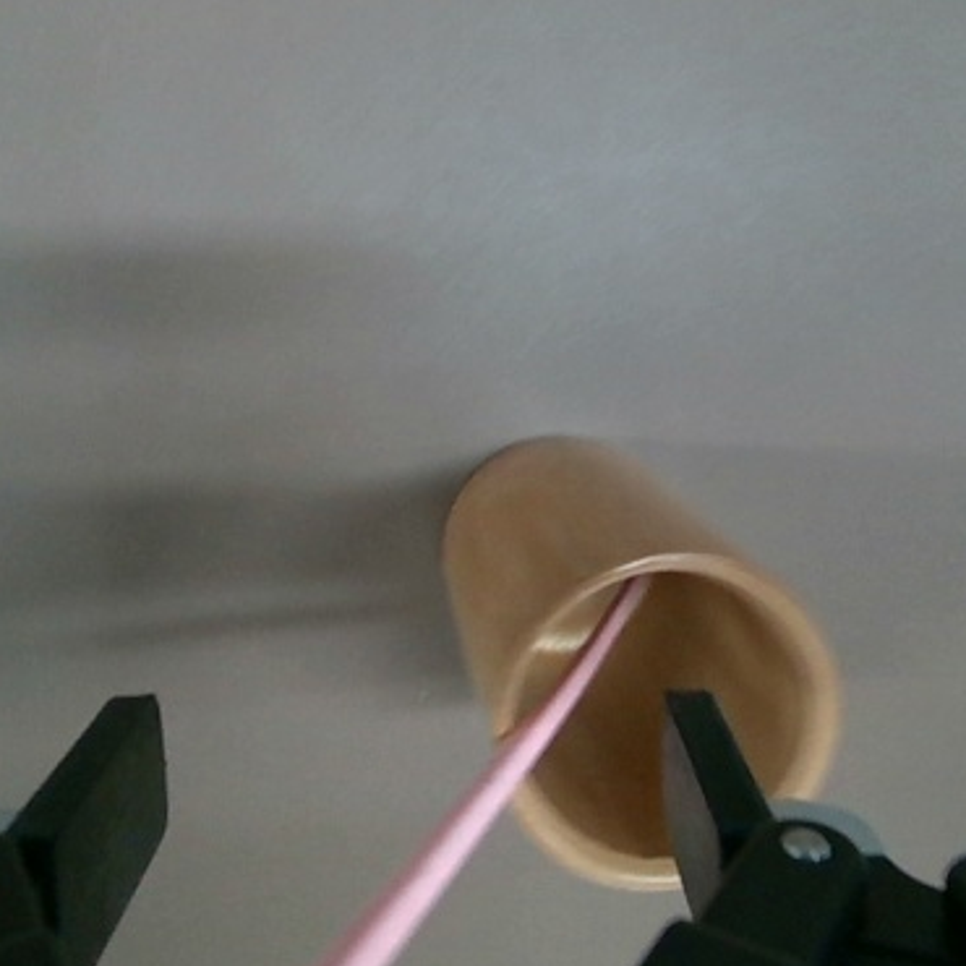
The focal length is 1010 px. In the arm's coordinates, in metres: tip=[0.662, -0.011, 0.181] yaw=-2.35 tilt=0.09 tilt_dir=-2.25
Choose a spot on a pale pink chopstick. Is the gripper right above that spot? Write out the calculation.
Pale pink chopstick: at (458, 836)
Where the gripper would land: (394, 478)
Error right in the picture ≈ 0.008 m
Error up in the picture ≈ -0.025 m
Picture right, in the arm's axes = (cos(yaw), sin(yaw)) = (cos(-2.35), sin(-2.35)) = (-0.703, -0.711)
Picture up, in the arm's axes = (-sin(yaw), cos(yaw)) = (0.711, -0.703)
Move = error right × picture right + error up × picture up = 0.008 × (-0.703, -0.711) + (-0.025) × (0.711, -0.703) = (-0.023, 0.012) m
New position = tip + move = (0.662, -0.011) + (-0.023, 0.012) = (0.639, 0.001) m
Length of the move = √((-0.023)² + 0.012²) = 0.026 m
Lined up (within 0.02 m)? 0.026 ≥ 0.02, so no
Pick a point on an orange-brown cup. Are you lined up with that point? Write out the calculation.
Orange-brown cup: at (557, 520)
Where the gripper would land: (394, 478)
Error right in the picture ≈ 0.040 m
Error up in the picture ≈ 0.006 m (as if seen from straight overhead; perspective puts the point's pixel below the landing spot)
Picture right, in the arm's axes = (cos(yaw), sin(yaw)) = (cos(-2.35), sin(-2.35)) = (-0.703, -0.711)
Picture up, in the arm's axes = (-sin(yaw), cos(yaw)) = (0.711, -0.703)
Move = error right × picture right + error up × picture up = 0.040 × (-0.703, -0.711) + 0.006 × (0.711, -0.703) = (-0.024, -0.033) m
New position = tip + move = (0.662, -0.011) + (-0.024, -0.033) = (0.638, -0.044) m
Length of the move = √((-0.024)² + (-0.033)²) = 0.041 m
Lined up (within 0.02 m)? 0.041 ≥ 0.02, so no
